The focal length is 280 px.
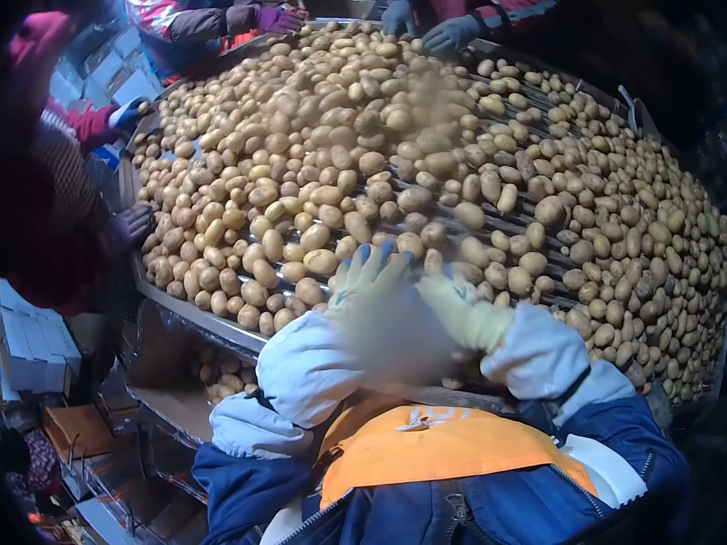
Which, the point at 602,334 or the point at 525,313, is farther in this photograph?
the point at 602,334

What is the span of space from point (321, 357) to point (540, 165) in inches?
23.44

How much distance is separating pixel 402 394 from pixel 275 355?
0.22m

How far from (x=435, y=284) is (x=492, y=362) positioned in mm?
136

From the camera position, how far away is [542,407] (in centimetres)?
27.5

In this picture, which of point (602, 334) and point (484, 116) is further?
point (484, 116)

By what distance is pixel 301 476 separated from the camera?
0.23 m

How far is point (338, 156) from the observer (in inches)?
20.14

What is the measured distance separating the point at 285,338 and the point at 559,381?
0.34 meters

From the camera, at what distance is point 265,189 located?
1.671ft

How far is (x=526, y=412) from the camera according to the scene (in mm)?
279

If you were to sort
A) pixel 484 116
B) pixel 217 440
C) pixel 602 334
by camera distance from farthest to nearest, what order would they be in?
pixel 484 116 → pixel 602 334 → pixel 217 440

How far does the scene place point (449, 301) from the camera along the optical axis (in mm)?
340

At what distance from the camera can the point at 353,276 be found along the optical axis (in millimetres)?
397

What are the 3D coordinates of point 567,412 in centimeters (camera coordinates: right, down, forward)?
(24.4, 17.2, 23.9)

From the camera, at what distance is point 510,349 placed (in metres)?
0.28

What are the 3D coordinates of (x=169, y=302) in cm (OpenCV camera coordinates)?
(-40.4, 6.3, 47.8)

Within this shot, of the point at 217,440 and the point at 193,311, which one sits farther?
the point at 193,311

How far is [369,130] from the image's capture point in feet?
1.67

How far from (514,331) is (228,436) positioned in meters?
0.35

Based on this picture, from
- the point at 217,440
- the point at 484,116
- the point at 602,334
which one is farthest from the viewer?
the point at 484,116

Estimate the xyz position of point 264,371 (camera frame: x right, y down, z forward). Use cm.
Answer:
(-11.8, 11.7, 30.1)

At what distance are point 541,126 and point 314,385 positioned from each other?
0.79 meters
